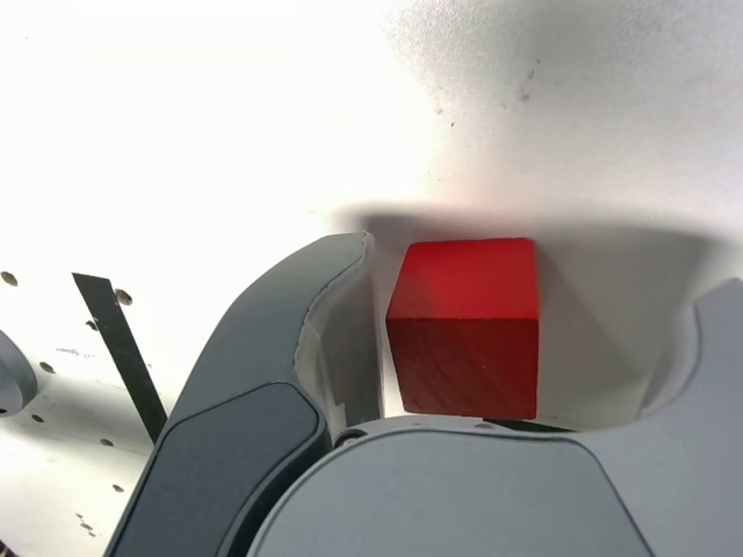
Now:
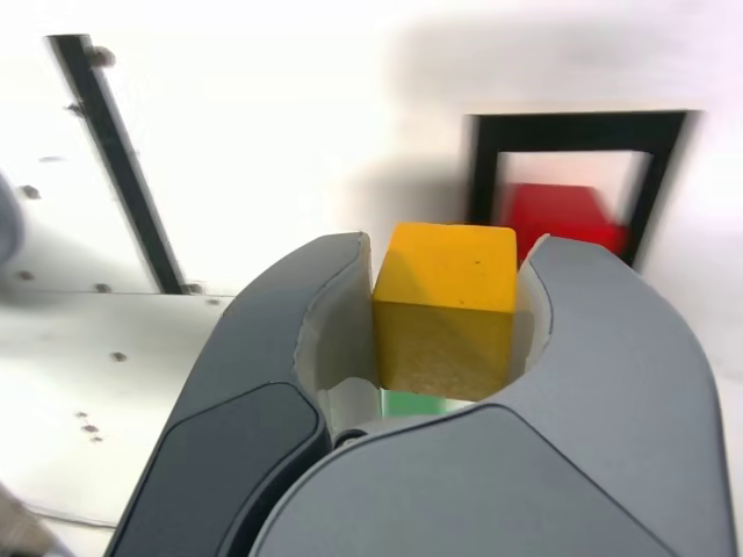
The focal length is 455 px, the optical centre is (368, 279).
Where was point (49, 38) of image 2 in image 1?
[74, 275]
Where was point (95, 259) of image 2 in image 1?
[101, 422]
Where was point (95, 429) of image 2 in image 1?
[89, 528]
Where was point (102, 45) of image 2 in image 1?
[121, 289]
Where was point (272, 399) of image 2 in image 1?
on the gripper
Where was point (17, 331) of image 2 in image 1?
[25, 451]
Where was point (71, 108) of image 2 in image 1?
[88, 323]
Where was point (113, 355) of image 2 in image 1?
[112, 486]
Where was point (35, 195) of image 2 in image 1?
[50, 370]
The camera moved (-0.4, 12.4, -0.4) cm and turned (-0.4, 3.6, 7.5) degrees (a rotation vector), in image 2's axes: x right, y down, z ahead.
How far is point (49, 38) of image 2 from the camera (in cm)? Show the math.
Same point in image 1: (74, 275)
Lens distortion: small
With the camera's turn undone = (74, 275) rotated by (0.4, -3.6, -7.5) degrees = (34, 314)
Shift in y = 314 - 38 = 276 px
Pixels from centre = 314 - 279 = 35 px
Depth = (focal length × move down - pixels from centre × move ahead) / shift = (455 × 12.4 - 35 × (-0.4)) / 276 = (5642 - (-14)) / 276 = 5656 / 276 = 20.5 cm
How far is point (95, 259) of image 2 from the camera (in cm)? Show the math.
Same point in image 1: (101, 422)
Lens distortion: small
With the camera's turn undone = (101, 422) rotated by (0.4, -3.6, -7.5) degrees = (84, 461)
Shift in y = 461 - 259 = 202 px
Pixels from centre = 461 - 279 = 182 px
Depth = (focal length × move down - pixels from centre × move ahead) / shift = (455 × 12.4 - 182 × (-0.4)) / 202 = (5642 - (-72.8)) / 202 = 5714.8 / 202 = 28.3 cm
